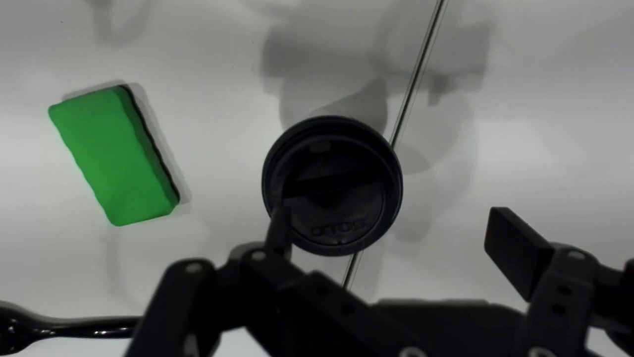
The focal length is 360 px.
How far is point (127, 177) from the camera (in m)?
0.28
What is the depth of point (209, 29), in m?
0.26
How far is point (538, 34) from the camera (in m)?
0.26
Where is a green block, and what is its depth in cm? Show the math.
Pixel: (97, 120)
Edges: (85, 95), (144, 219)
Size in pixels = sqrt((144 - 85)**2 + (219 - 95)**2) = 137 px
Actual size ~ 10.2 cm
Distance from the camera = focal length * actual size / size in pixels = 360 * 10.2 / 137 = 26.8 cm
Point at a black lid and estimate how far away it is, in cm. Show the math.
Pixel: (331, 171)
Edges: (287, 130), (379, 238)
Size in pixels = sqrt((379 - 287)**2 + (238 - 130)**2) = 142 px
Actual size ~ 7.5 cm
Distance from the camera = focal length * actual size / size in pixels = 360 * 7.5 / 142 = 19.0 cm
